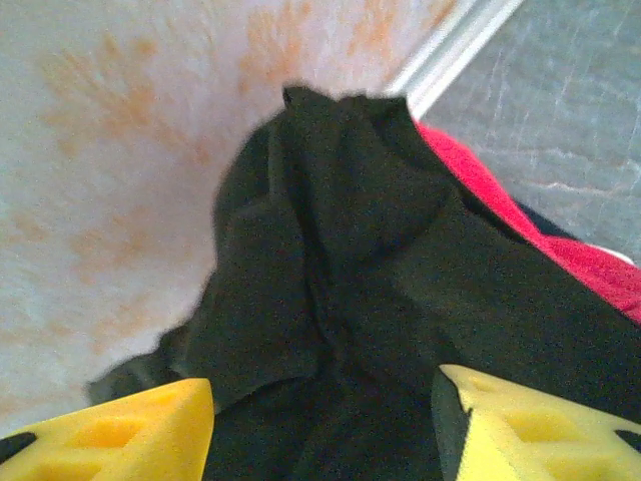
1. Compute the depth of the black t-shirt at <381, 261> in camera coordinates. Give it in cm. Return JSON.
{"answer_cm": 15.0}
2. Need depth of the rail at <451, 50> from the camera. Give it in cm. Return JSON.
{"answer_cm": 28.3}
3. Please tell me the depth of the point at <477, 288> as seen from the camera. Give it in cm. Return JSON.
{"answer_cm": 13.3}
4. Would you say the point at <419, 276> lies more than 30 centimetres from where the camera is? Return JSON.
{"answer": false}
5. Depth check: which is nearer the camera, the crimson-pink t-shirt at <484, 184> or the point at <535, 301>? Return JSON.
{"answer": "point at <535, 301>"}
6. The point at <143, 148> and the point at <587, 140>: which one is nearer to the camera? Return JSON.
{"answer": "point at <143, 148>"}
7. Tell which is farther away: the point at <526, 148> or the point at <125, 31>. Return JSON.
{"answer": "point at <526, 148>"}
